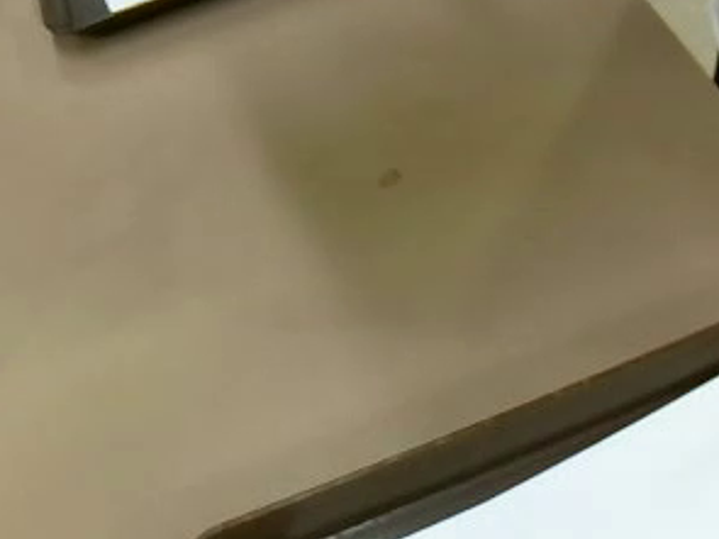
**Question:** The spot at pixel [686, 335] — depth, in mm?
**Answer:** It's 483 mm away.

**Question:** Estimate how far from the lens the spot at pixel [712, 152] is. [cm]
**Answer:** That's 54.8 cm.

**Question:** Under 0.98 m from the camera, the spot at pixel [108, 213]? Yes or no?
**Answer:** yes

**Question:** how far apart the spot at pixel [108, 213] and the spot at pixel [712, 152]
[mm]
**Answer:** That's roughly 403 mm.

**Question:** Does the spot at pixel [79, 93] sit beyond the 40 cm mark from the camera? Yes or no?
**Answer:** yes

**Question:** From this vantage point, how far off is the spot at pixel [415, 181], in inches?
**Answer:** About 22.0 in.

